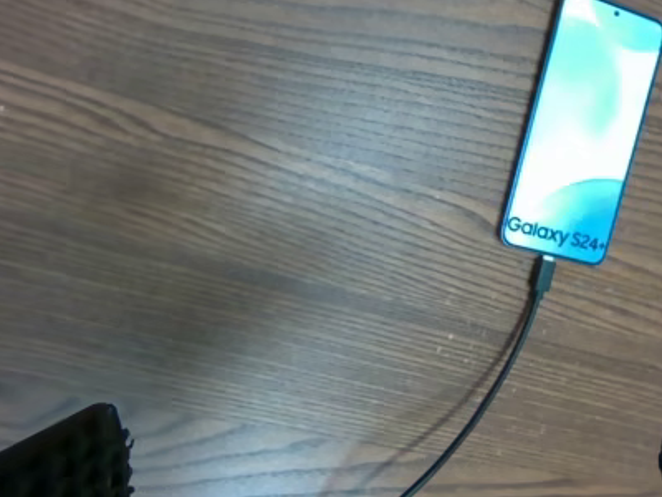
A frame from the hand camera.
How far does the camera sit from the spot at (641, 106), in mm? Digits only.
315
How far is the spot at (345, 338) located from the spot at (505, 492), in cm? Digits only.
15.9
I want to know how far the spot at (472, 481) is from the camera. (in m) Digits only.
0.348
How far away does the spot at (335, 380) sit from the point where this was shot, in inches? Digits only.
12.8
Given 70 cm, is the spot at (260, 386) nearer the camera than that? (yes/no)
Yes.
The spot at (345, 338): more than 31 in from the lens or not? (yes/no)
No.
